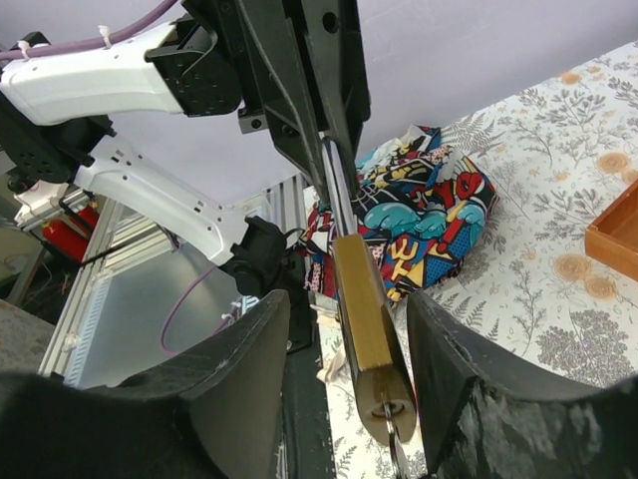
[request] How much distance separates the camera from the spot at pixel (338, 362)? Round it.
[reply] around 55 centimetres
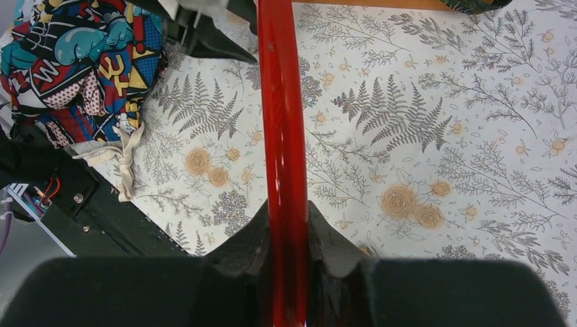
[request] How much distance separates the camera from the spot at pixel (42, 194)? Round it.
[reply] around 49 centimetres
